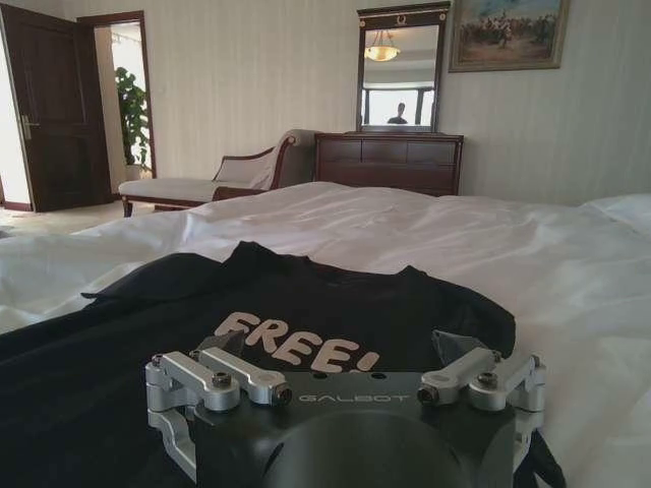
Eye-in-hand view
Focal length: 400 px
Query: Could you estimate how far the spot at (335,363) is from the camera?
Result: 0.4 metres
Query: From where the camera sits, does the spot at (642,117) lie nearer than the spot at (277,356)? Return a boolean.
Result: false
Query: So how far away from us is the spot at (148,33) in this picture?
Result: 4.0 metres
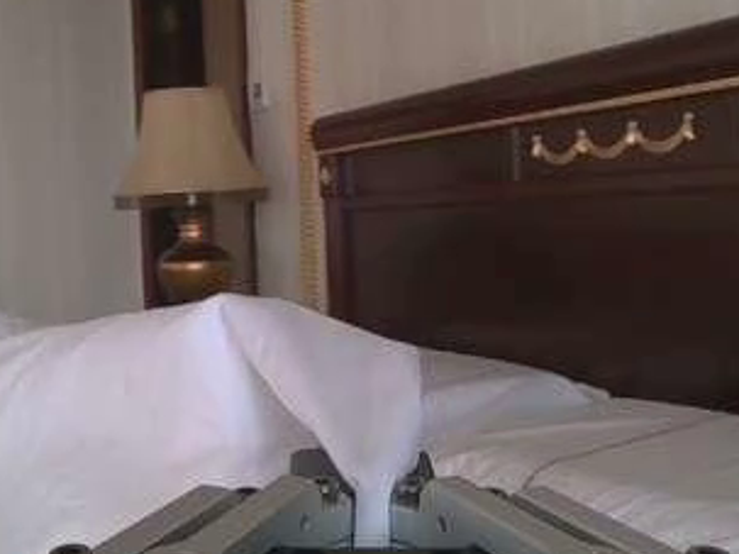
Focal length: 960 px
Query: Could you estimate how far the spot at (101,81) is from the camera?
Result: 3.7 metres
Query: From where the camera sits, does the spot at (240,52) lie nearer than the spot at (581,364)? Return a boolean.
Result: false
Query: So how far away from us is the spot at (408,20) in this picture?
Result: 2.0 metres
